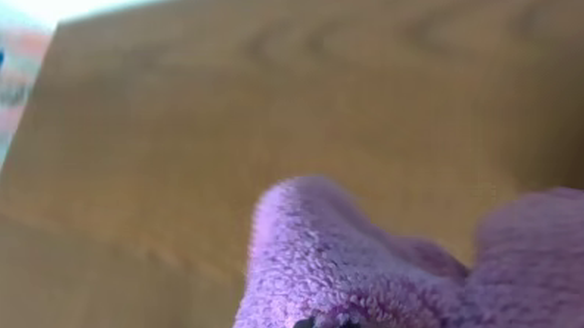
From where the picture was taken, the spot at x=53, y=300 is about 62.2 cm away.
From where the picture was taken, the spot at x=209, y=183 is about 52.1 cm away.
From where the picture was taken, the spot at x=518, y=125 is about 34.2 cm away.
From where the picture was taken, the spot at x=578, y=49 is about 33.4 cm away.
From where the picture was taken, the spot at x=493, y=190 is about 33.7 cm away.
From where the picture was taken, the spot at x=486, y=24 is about 38.5 cm away.
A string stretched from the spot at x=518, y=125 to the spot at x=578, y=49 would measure 6.8 cm.
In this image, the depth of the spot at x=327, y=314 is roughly 9.3 cm.
